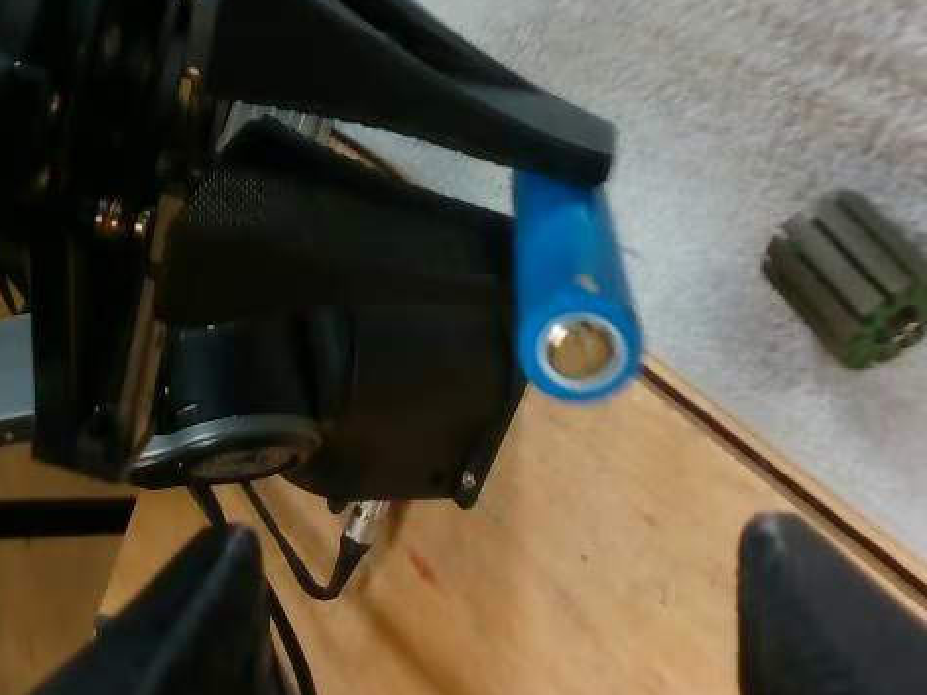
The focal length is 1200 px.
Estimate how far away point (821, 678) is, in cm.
8.1
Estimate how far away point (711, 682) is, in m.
0.421
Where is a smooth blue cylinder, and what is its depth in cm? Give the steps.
Position in the image: (569, 266)
Endpoints: (517, 287), (627, 284)
Span in the image = √((627 − 517)² + (287 − 284)²) = 110 px
True span ≈ 1.7 cm
Depth = focal length × true span ÷ span in the image = 1200 × 1.7 ÷ 110 = 18.5 cm
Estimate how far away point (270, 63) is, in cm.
19.6
